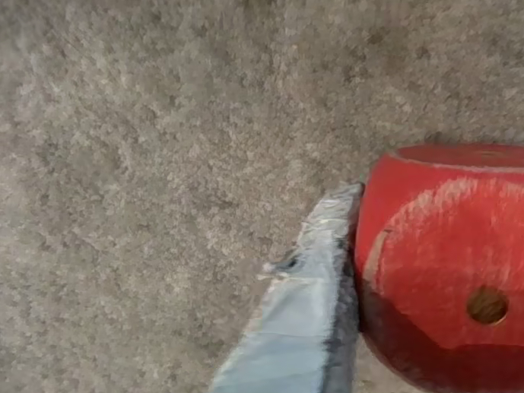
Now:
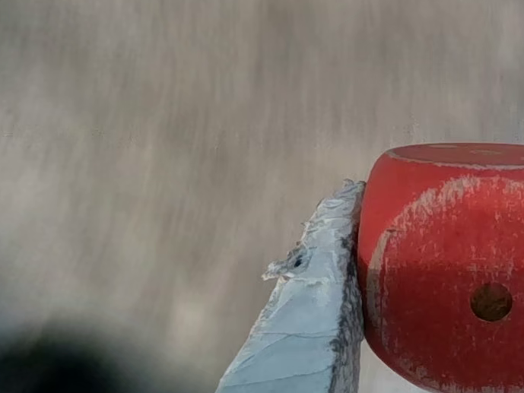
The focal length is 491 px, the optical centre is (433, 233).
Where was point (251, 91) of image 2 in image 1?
out of view
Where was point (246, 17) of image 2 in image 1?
[172, 310]
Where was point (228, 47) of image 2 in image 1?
[142, 342]
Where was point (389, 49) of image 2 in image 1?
[361, 368]
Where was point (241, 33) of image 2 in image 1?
[162, 327]
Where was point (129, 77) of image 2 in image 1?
[0, 362]
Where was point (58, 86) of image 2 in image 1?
out of view
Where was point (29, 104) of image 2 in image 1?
out of view
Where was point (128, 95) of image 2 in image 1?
out of view
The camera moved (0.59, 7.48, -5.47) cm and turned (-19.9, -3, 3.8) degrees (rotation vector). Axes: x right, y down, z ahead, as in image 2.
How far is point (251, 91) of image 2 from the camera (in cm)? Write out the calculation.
Same point in image 1: out of view, so can't triangulate
Depth by eye ≈ 25.5 cm
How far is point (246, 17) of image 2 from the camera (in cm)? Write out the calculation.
Same point in image 1: (172, 310)
Lens distortion: small
Without the rotation = (172, 310) rotated by (19.9, 3, -3.8) degrees = (204, 154)
Shift in y = 154 − 17 = 137 px
Pixels from centre = 154 − 233 = -79 px
Depth = (focal length × move down − pixels from centre × move ahead) / shift = (491 × 7.48 − (-79) × (-5.47)) / 137 = (3672.68 − 432.13) / 137 = 3240.55 / 137 = 23.7 cm
